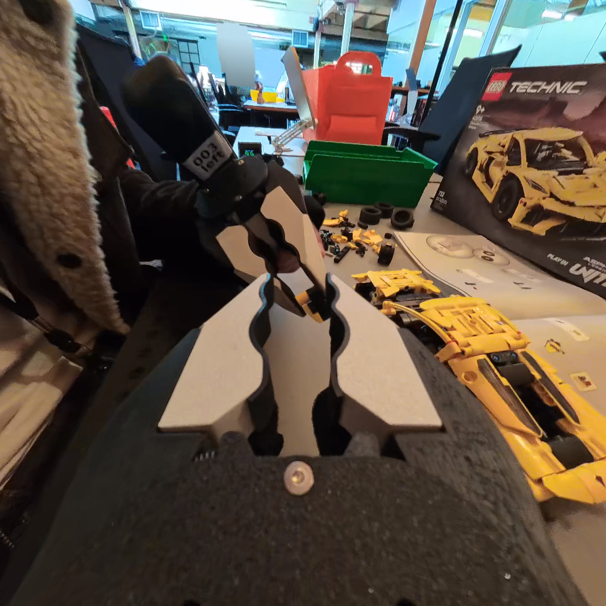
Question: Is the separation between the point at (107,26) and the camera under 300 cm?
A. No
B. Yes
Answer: A. No

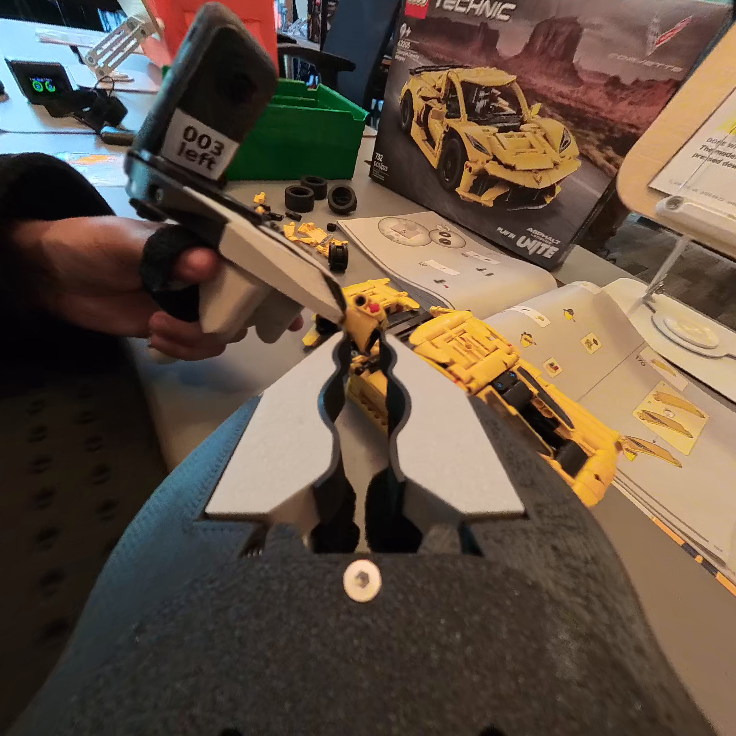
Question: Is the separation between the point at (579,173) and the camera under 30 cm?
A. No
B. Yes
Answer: A. No

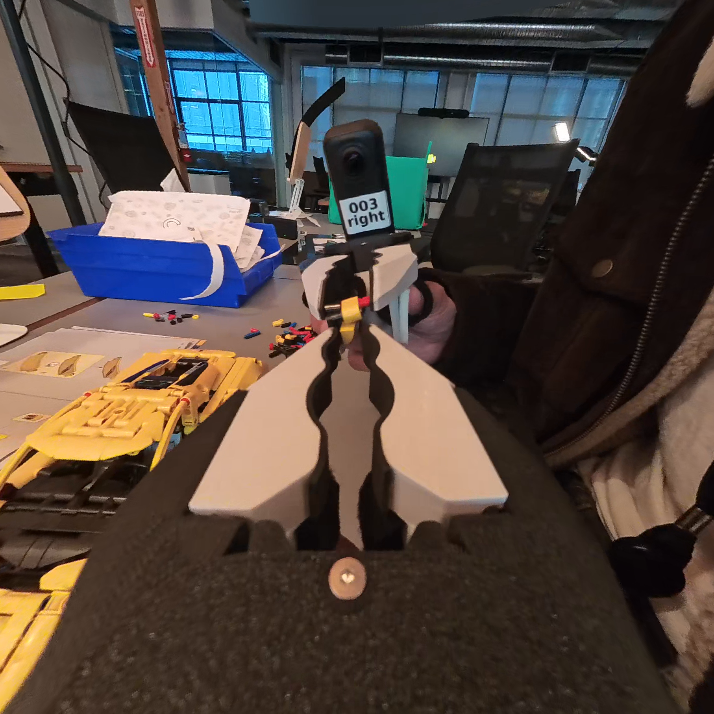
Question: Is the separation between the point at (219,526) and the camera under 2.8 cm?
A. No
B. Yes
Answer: A. No

